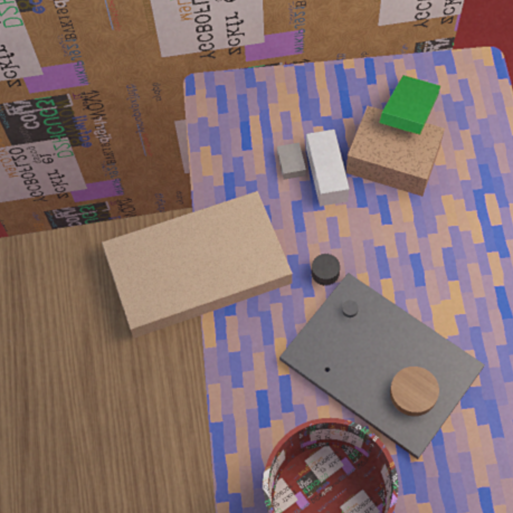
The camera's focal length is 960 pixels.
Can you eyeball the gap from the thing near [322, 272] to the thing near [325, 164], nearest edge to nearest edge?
6.3 centimeters

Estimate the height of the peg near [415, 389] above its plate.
1.3 centimeters

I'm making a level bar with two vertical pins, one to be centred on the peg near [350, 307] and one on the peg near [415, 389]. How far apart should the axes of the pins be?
10.3 centimeters

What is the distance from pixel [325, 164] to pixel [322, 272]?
11.9 centimeters

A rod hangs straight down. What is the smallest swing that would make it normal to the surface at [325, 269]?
0 degrees

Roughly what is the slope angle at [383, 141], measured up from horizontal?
0 degrees

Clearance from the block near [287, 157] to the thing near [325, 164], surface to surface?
0.7 centimeters

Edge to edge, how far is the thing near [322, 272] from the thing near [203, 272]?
2.1 centimeters

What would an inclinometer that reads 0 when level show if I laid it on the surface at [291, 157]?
0 degrees

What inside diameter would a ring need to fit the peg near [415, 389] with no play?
4.5 centimeters

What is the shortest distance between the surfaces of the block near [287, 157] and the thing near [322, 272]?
10.2 centimeters

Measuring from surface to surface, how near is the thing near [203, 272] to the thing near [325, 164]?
5.9 centimeters

